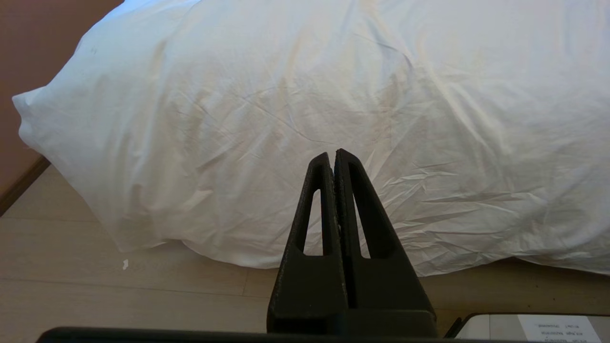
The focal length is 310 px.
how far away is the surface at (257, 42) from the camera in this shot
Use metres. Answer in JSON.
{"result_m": 0.446}
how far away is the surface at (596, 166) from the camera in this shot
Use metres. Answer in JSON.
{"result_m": 0.390}
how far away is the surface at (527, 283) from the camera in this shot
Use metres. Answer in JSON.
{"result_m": 0.743}
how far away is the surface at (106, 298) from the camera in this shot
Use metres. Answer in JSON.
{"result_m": 0.796}
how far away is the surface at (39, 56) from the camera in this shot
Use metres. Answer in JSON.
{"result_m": 1.161}
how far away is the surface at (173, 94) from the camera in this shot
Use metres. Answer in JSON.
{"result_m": 0.450}
